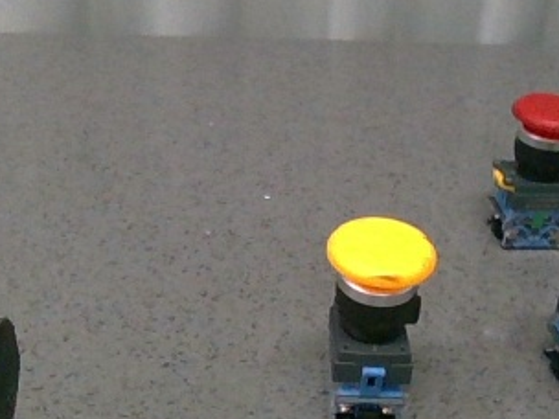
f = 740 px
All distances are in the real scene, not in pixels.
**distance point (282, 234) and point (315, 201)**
The straight-line distance between point (282, 234) and point (315, 201) is 1.7 inches.

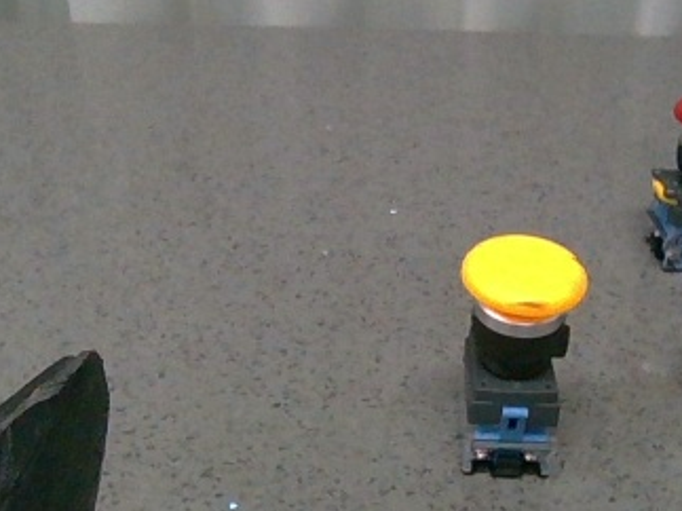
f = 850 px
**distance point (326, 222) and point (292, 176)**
The straight-line distance between point (326, 222) and point (292, 176) is 2.1 inches.

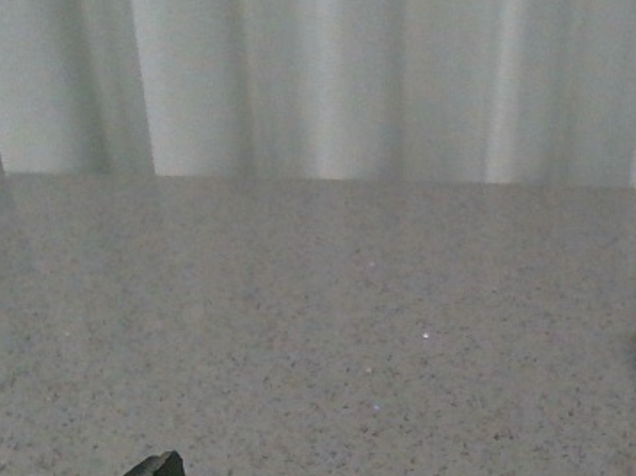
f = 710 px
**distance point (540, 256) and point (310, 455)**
The straight-line distance between point (540, 256) and point (310, 455) is 10.8 inches.

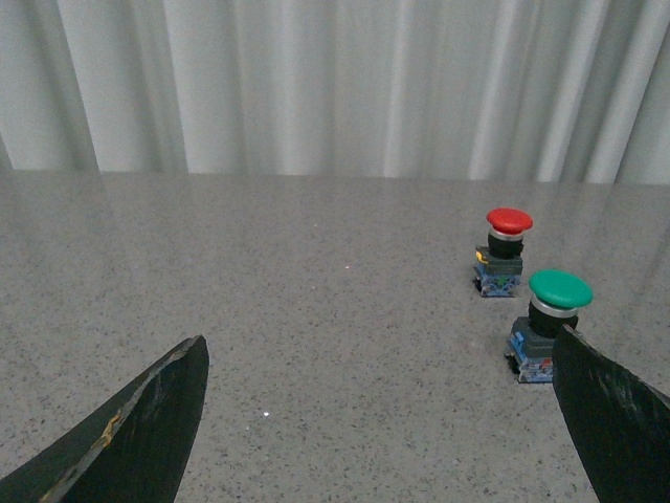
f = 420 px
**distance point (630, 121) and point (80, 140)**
The straight-line distance between point (630, 121) and point (80, 140) is 35.0 inches.

